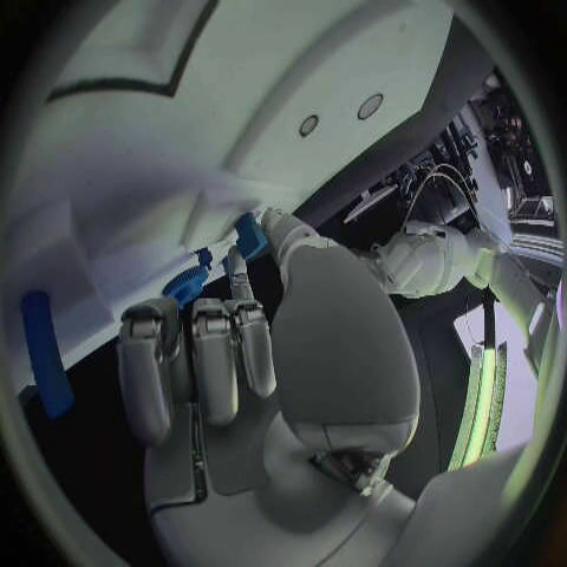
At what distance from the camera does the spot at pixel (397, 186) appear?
about 102.9 centimeters
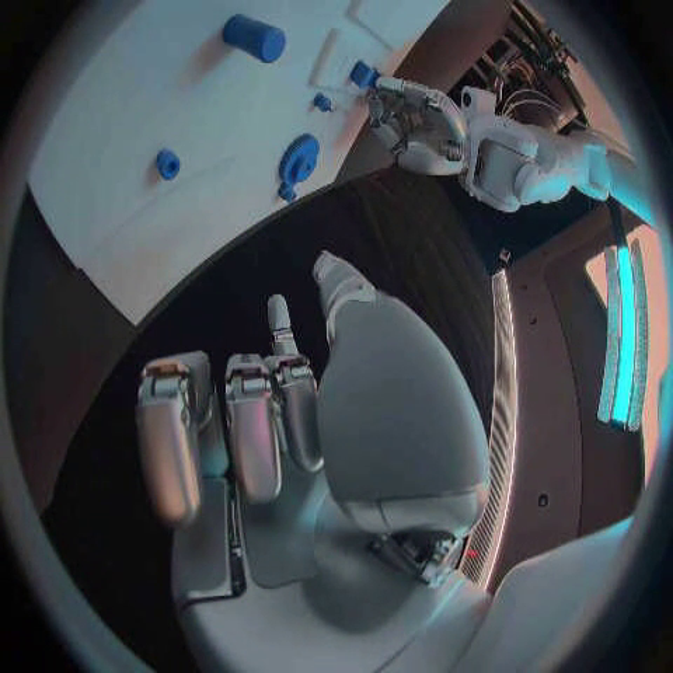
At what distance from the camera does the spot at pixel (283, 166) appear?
about 18.5 centimeters
